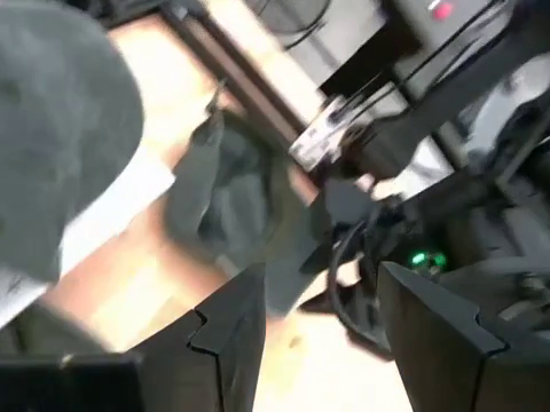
How far off is point x=284, y=247 from point x=119, y=190? Measure in cm. A rough figure will do. 27
Is point x=130, y=383 more than 7 cm from where the picture was taken? (Y/N) N.
Which has the lower depth value, point x=362, y=57 or point x=119, y=190? point x=119, y=190
Work out how far point x=130, y=383 is from point x=222, y=270. Measure in cm. A rough figure will do. 44
I wonder if point x=528, y=127 is further away from the camera than point x=284, y=247. (Y/N) N.
How far does point x=386, y=354 sit from point x=528, y=127? Measure in cm. A rough figure will do. 19
between point x=386, y=354 and point x=222, y=270 which is further from camera point x=222, y=270
